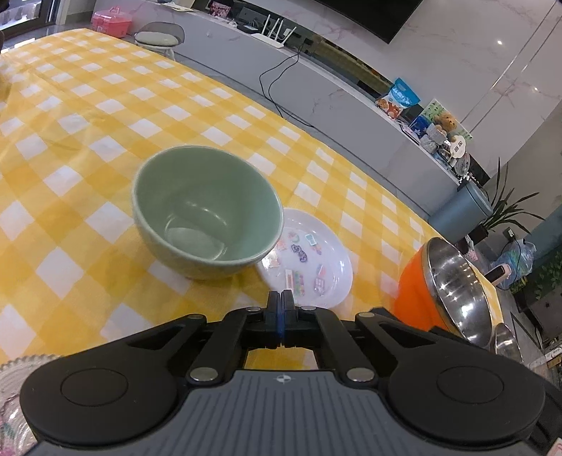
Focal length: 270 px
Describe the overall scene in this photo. A black gripper reaches over a table covered with a checked cloth, where a tilted bowl, a plate and a round orange container with a metallic rim can be seen. Behind the table, a long ledge against a pale wall holds assorted items, and a leafy plant stands at the right.
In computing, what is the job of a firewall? A firewall monitors network traffic and blocks connections that its rules don't allow.
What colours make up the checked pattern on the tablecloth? Yellow and white.
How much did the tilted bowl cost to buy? The photo can't tell.
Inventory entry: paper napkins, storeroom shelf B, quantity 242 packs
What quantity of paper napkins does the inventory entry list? The entry lists 242 packs of paper napkins.
Need depth of the white plate located at (x=327, y=266) from the camera. I need it in centimetres. Roughly is fine. 20cm
